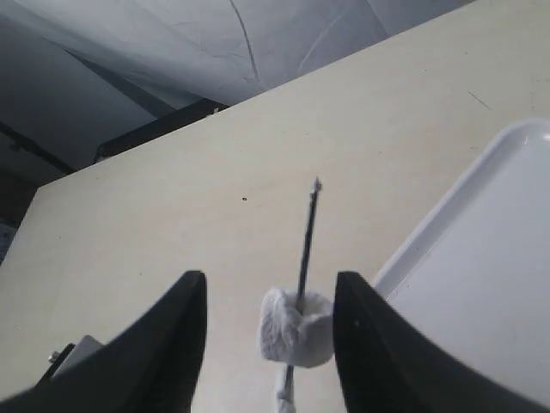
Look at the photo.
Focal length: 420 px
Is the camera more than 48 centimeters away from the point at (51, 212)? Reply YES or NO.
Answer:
YES
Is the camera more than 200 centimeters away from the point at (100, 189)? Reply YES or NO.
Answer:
NO
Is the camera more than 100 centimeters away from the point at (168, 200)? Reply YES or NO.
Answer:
NO
